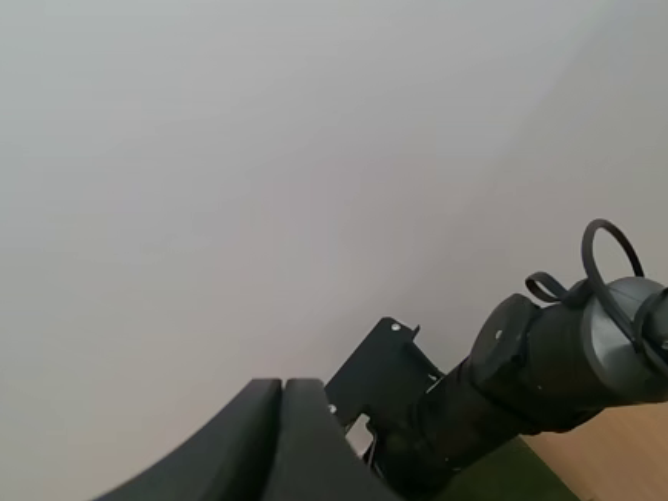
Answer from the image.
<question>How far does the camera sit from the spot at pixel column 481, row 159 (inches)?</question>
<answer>19.4 inches.</answer>
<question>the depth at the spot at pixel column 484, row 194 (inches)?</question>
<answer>20.0 inches.</answer>
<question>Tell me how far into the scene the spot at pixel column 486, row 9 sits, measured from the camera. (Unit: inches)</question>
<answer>17.1 inches.</answer>
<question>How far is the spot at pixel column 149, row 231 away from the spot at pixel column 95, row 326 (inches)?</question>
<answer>3.8 inches.</answer>
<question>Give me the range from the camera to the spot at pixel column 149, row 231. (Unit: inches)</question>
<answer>18.0 inches.</answer>
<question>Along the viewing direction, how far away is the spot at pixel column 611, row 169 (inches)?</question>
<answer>20.6 inches.</answer>
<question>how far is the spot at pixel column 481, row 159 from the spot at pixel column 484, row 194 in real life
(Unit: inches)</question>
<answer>1.3 inches.</answer>
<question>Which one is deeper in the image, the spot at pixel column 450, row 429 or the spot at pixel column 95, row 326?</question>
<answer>The spot at pixel column 95, row 326.</answer>
